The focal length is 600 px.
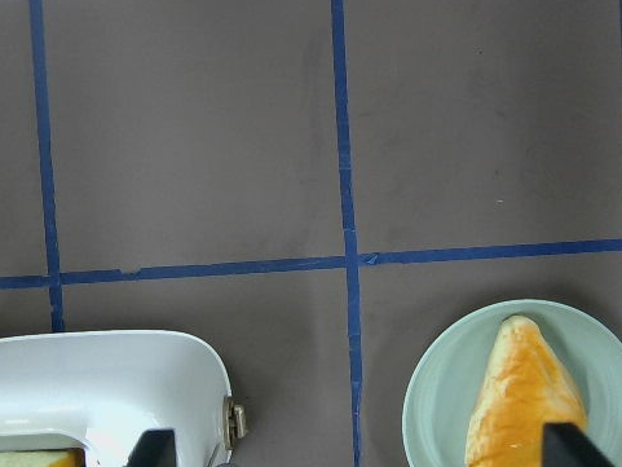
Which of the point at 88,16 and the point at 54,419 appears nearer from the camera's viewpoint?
the point at 54,419

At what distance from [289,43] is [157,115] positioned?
12.4 centimetres

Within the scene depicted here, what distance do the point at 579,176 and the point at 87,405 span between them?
0.413m

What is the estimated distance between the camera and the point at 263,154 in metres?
0.495

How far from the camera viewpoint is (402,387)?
1.672ft

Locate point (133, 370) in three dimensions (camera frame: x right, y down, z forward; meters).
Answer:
(-0.116, 0.090, 0.394)

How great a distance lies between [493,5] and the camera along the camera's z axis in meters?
0.489

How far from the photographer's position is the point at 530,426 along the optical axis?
0.462m

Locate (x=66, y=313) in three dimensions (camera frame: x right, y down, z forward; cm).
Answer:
(-20.4, 6.7, 50.1)

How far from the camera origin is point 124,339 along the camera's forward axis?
0.475 m

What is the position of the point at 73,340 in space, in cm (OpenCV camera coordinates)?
(-18.8, 8.5, 47.6)

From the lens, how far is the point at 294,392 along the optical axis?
50.9 cm

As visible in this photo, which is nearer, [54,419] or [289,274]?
[54,419]

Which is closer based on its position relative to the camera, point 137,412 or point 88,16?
point 137,412

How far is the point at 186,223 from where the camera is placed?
19.62 inches

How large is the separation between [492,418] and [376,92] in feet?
0.909

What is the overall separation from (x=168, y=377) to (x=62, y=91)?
0.256 m

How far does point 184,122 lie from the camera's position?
1.616 ft

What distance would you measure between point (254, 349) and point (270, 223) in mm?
108

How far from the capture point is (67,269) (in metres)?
0.499

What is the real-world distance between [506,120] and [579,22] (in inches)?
4.01
